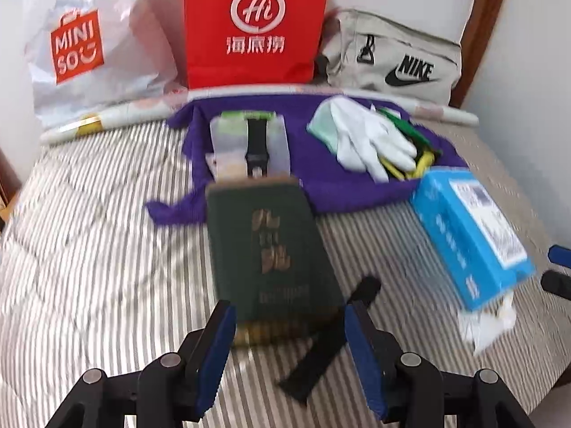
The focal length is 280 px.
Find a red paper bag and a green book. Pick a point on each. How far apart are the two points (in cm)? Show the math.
Red paper bag: at (255, 2), depth ≈ 30.2 cm
Green book: at (271, 260), depth ≈ 17.3 cm
Gap across the image ≈ 37.5 cm
Depth gap = 30.2 - 17.3 = 12.9 cm
Total distance = √(gap across the image² + depth gap²) = √(37.5² + 12.9²) = 39.7 cm
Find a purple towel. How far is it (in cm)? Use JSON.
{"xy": [335, 190], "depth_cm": 25.9}
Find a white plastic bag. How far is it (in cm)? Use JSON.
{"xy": [97, 48], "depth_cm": 23.2}
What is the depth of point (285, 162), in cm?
29.8
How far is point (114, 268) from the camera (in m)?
0.218
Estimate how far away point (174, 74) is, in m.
0.369
